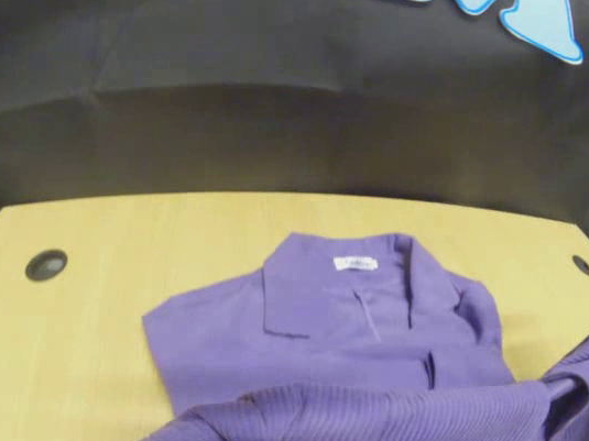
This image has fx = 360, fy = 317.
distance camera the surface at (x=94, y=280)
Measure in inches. 14.0 in
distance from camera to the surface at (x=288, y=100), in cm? 44.1 cm
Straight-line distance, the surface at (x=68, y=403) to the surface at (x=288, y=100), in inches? 17.9 in
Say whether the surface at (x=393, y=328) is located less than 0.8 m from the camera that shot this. yep
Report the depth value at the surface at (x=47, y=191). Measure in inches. 18.9 in
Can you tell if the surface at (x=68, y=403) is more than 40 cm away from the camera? nope
